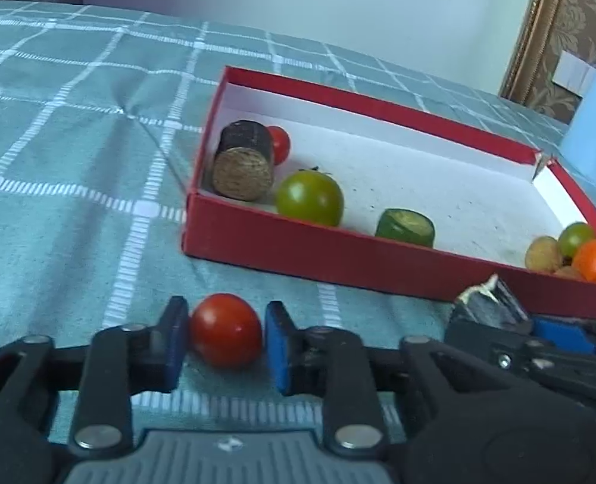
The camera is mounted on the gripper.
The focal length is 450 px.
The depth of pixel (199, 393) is 0.145 meters.
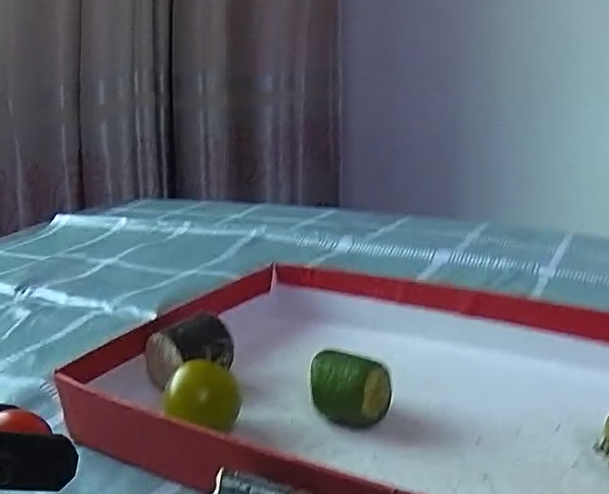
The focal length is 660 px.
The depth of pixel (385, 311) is 0.393 meters.
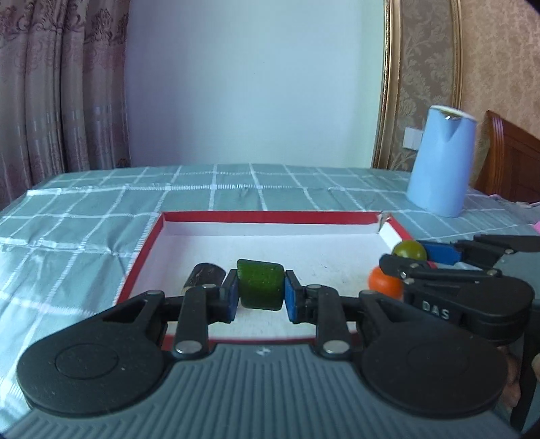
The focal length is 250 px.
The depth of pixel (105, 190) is 0.444 meters.
